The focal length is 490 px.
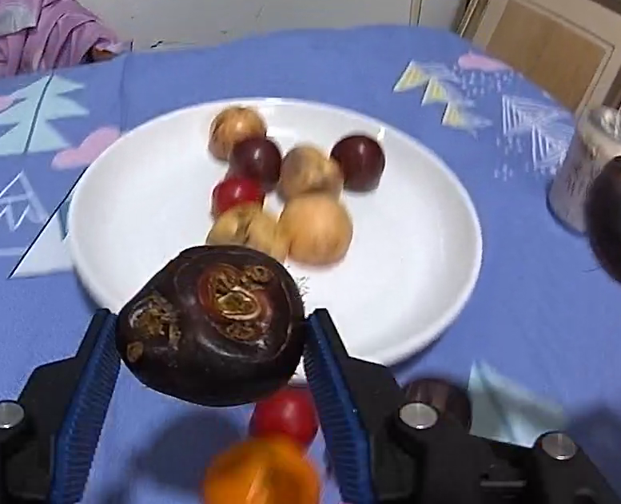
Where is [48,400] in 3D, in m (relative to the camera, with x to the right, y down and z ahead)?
(-0.047, 0.029, 0.078)

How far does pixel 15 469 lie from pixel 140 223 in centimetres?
25.9

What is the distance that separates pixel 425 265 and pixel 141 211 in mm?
189

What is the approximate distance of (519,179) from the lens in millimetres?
413

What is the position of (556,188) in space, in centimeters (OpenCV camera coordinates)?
(21.0, -4.6, 37.5)

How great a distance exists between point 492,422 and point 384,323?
85 millimetres

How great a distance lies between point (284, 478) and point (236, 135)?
246 mm

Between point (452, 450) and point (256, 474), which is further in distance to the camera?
point (256, 474)

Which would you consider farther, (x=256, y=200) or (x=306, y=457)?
(x=256, y=200)

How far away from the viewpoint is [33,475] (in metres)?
0.06

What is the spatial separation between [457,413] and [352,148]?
19.5 centimetres

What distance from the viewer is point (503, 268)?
0.33m

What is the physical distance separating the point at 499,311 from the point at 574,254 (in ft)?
0.35

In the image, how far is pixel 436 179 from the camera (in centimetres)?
34.5

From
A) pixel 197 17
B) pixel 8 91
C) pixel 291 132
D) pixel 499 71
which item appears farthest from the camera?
pixel 197 17

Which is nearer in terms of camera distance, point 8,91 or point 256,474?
point 256,474

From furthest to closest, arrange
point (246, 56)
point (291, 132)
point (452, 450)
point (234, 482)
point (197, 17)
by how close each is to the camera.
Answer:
point (197, 17) → point (246, 56) → point (291, 132) → point (234, 482) → point (452, 450)

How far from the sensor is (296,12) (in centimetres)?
132.3

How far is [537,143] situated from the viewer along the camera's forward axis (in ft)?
1.51

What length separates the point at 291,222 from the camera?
0.29m

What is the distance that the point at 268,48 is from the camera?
53.6cm

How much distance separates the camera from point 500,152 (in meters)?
0.44

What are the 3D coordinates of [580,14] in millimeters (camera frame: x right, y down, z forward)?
(758, -588, 1061)
